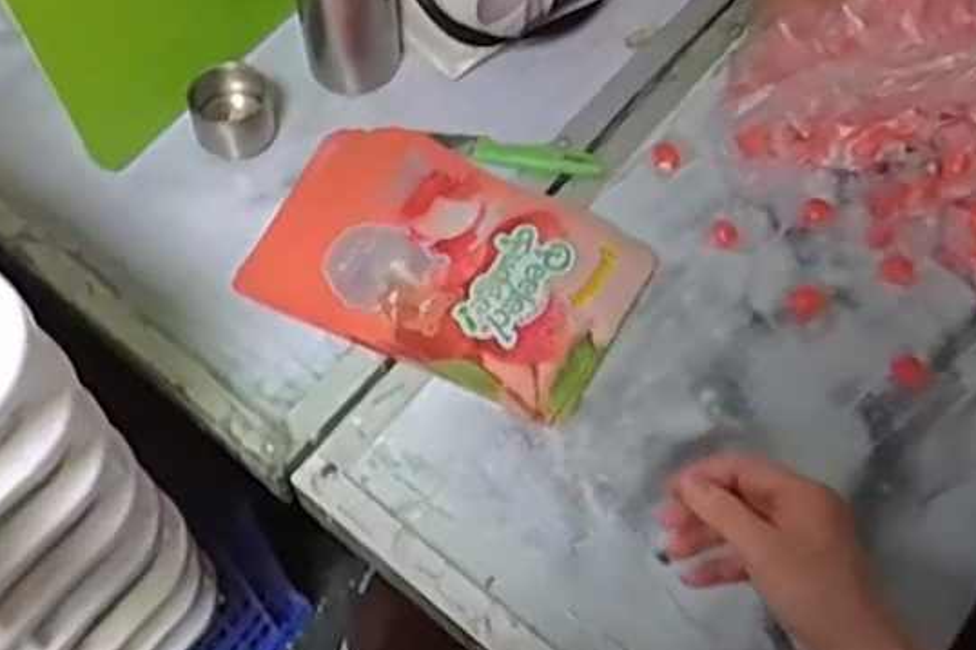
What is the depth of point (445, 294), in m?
0.71
